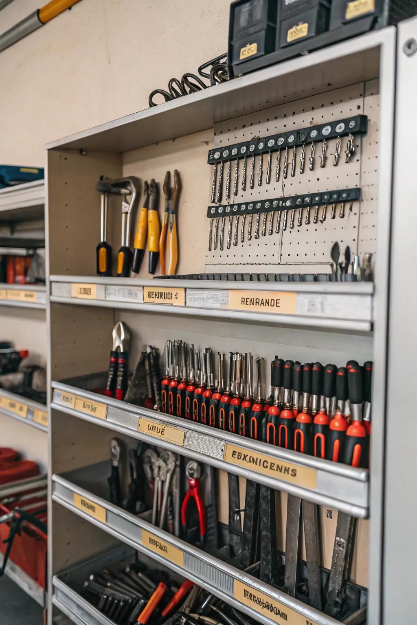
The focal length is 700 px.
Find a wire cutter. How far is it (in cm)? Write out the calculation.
Location: (197, 498)
Opposite edges: (191, 460), (200, 548)
Apparent size = sqrt((200 - 191)^2 + (548 - 460)^2) = 88 px
Actual size ≈ 22.4 cm
Depth = focal length * actual size / apparent size = 700 * 22.4 / 88 = 178.2 cm
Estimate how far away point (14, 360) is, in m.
2.52
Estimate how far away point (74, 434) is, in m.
2.03
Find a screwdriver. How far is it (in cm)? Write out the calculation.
Location: (356, 424)
Opposite edges: (356, 363), (356, 466)
Apparent size = 466 - 363 = 103 px
Actual size ≈ 19.5 cm
Depth = focal length * actual size / apparent size = 700 * 19.5 / 103 = 132.5 cm
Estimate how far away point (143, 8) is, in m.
2.08
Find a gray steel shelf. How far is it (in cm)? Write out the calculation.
Location: (215, 293)
Opposite edges: (52, 288), (370, 308)
Apparent size = sqrt((370 - 52)^2 + (308 - 288)^2) = 319 px
Actual size ≈ 62.8 cm
Depth = focal length * actual size / apparent size = 700 * 62.8 / 319 = 137.8 cm
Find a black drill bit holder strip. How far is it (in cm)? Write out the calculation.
Location: (290, 138)
Opposite edges: (208, 157), (367, 122)
Apparent size = sqrt((367 - 208)^2 + (157 - 122)^2) = 163 px
Actual size ≈ 36.3 cm
Depth = focal length * actual size / apparent size = 700 * 36.3 / 163 = 155.9 cm
